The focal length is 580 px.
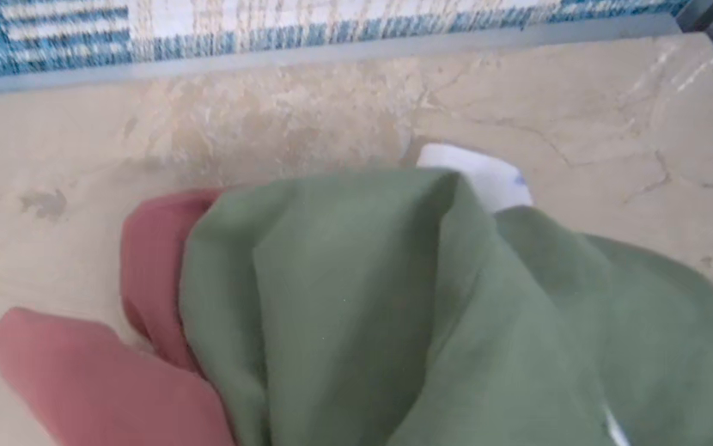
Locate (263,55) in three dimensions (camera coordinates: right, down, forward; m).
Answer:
(-0.056, -0.091, 0.349)

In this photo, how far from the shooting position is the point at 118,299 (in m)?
0.242

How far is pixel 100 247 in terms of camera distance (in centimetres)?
25.2

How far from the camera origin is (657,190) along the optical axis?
1.150 feet

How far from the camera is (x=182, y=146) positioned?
0.954 feet

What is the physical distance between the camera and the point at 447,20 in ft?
1.302

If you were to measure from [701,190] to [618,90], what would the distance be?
63 mm

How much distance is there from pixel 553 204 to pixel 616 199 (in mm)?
32

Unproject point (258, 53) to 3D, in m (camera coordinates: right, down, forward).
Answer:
(-0.059, -0.093, 0.351)

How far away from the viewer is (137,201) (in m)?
0.269

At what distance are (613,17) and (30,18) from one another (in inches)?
13.92

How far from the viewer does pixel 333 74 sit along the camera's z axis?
338 millimetres

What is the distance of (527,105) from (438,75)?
0.156 ft

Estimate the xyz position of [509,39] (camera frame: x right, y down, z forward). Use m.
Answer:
(0.082, -0.100, 0.405)

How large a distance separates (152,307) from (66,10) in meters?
0.180

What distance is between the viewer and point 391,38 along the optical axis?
0.391 meters

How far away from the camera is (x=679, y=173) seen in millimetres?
360
